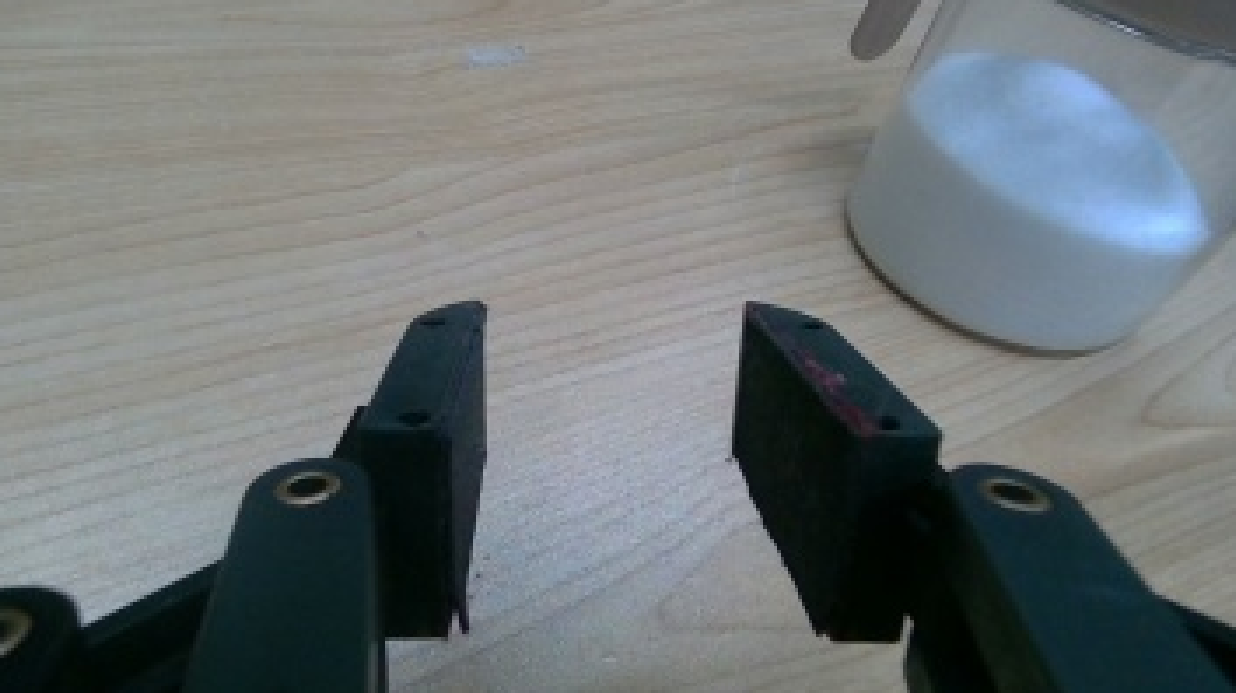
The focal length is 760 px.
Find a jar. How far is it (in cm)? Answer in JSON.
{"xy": [1073, 162], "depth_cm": 15.7}
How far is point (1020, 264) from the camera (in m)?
0.17
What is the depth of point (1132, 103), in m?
0.15
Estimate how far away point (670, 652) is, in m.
0.12
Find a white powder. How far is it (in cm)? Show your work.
Pixel: (1027, 211)
Endpoints: (902, 105), (1149, 311)
Span in pixels = sqrt((1149 - 902)^2 + (311 - 105)^2) = 322 px
True span ≈ 7.5 cm
Distance = focal length * true span / span in pixels = 760 * 7.5 / 322 = 17.7 cm
